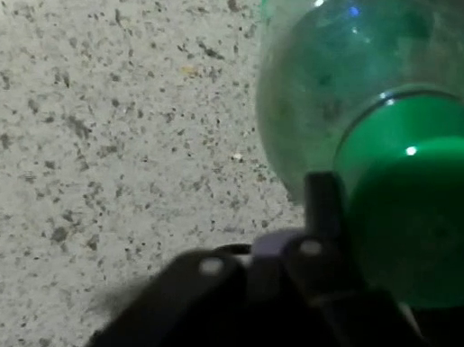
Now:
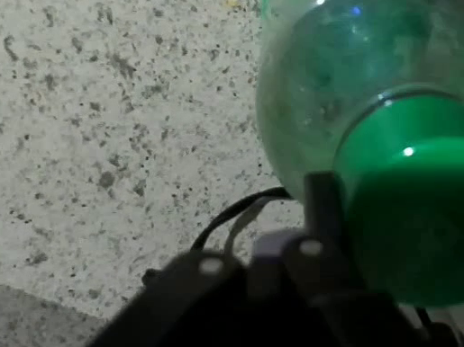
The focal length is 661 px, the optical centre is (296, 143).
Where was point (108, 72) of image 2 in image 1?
[64, 132]
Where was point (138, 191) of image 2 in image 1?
[91, 245]
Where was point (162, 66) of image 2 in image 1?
[118, 128]
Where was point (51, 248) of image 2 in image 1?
[2, 299]
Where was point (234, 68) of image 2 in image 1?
[189, 131]
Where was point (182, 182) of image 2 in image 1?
[135, 237]
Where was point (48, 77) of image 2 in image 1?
[3, 137]
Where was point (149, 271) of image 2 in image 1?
[100, 325]
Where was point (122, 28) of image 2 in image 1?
[79, 91]
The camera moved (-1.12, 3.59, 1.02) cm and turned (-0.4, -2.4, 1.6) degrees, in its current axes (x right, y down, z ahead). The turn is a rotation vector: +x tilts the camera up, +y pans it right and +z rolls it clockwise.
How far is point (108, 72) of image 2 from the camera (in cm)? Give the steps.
Match in image 1: (64, 132)
Lens distortion: small
Without the rotation = (64, 132) rotated by (0.4, 2.4, -1.6) degrees = (94, 134)
Parallax in y = 134 − 72 = 62 px
Pixels from centre = 134 − 143 = -9 px
Depth = (focal length × move down − pixels from centre × move ahead) ÷ parallax = (661 × 3.59 − (-9) × 1.02) ÷ 62 = (2372.99 − (-9.18)) ÷ 62 = 2382.17 ÷ 62 = 38.4 cm
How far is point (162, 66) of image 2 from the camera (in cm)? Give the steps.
Match in image 1: (118, 128)
Lens distortion: small
Without the rotation = (118, 128) rotated by (0.4, 2.4, -1.6) degrees = (147, 128)
Parallax in y = 128 − 66 = 62 px
Pixels from centre = 128 − 143 = -15 px
Depth = (focal length × move down − pixels from centre × move ahead) ÷ parallax = (661 × 3.59 − (-15) × 1.02) ÷ 62 = (2372.99 − (-15.3)) ÷ 62 = 2388.29 ÷ 62 = 38.5 cm
